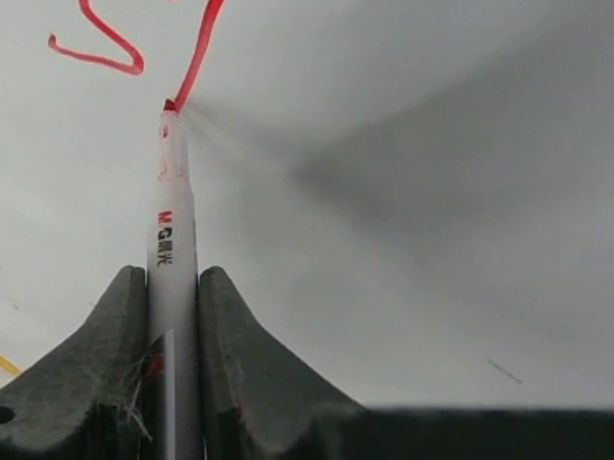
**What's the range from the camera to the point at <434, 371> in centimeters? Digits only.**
21.3

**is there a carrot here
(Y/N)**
N.

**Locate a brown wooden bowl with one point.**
Not visible.

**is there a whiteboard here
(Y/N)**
Y.

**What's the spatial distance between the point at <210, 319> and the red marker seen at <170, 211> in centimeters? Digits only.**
4.1

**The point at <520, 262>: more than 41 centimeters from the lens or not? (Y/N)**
N.

